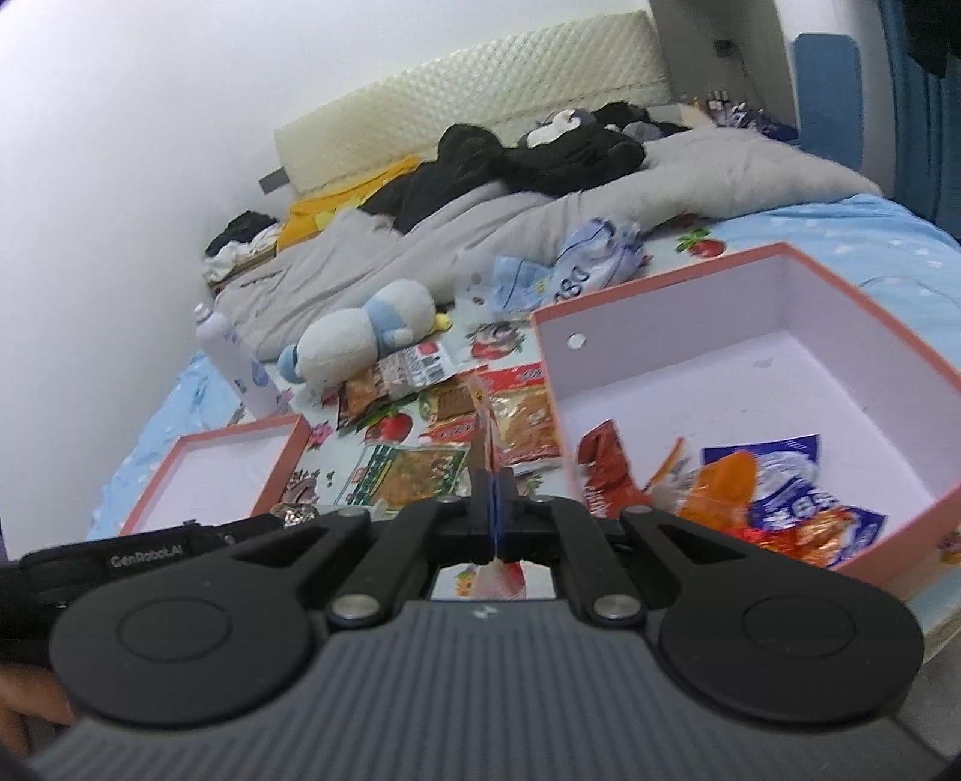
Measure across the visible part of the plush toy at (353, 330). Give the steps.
Real size ~ 9.5 cm
Opposite edges: (342, 309), (372, 364)
Size in the image = sqrt((372 - 342)**2 + (364 - 309)**2) = 63 px
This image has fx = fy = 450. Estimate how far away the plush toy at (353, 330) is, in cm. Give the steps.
Distance = focal length * real size / size in the image = 450 * 9.5 / 63 = 67.9 cm
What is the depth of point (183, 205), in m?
1.70
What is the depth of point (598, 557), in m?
0.07
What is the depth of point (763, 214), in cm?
70.0
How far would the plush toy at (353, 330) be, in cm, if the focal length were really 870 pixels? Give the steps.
Distance = focal length * real size / size in the image = 870 * 9.5 / 63 = 131.2 cm
